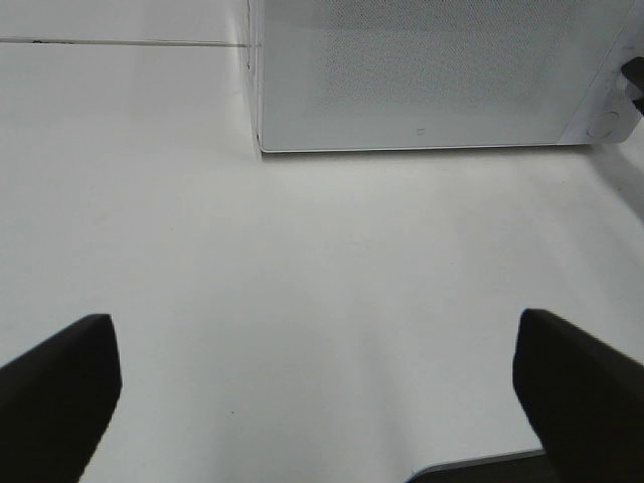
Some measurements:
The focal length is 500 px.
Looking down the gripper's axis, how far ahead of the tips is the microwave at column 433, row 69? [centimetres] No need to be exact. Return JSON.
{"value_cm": 38}
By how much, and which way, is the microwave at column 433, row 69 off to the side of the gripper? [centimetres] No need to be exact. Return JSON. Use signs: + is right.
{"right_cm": 11}
